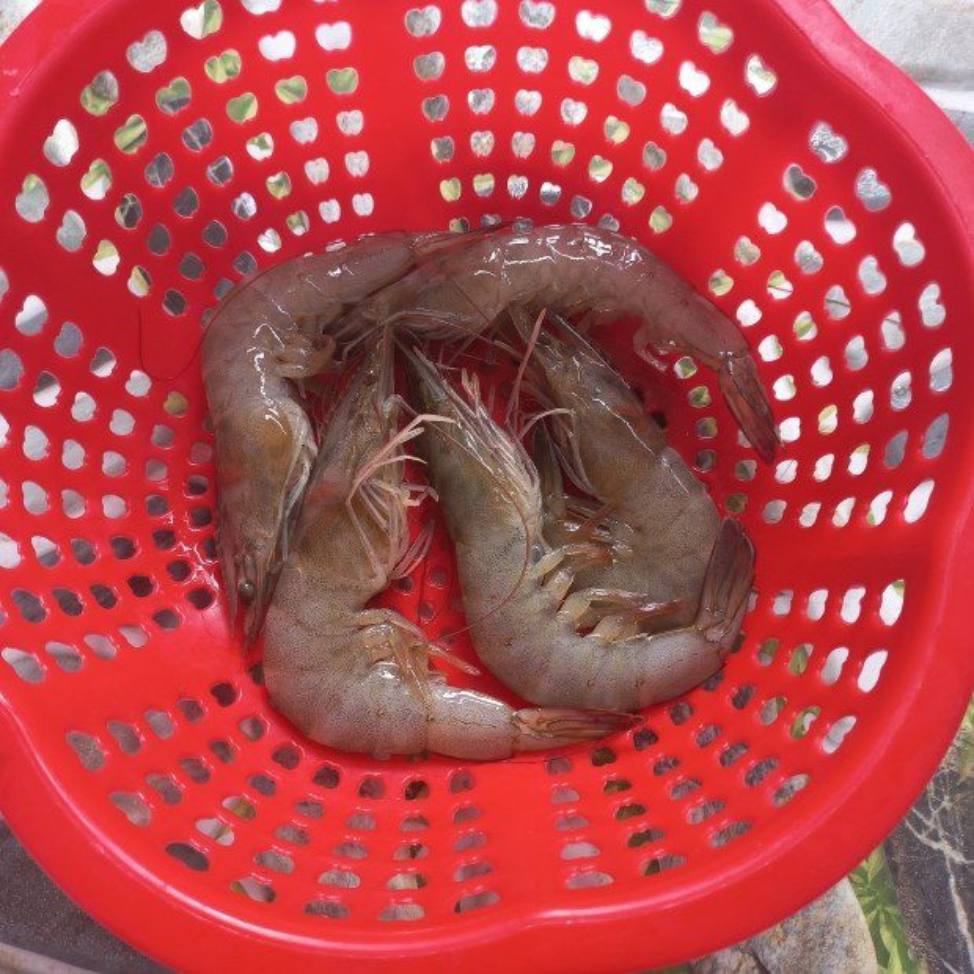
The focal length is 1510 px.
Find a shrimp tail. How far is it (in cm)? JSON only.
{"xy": [726, 586], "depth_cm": 40.3}
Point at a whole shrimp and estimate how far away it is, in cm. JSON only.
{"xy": [572, 294], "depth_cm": 41.7}
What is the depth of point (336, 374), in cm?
43.3
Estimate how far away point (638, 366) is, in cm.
43.6
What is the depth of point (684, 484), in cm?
41.7
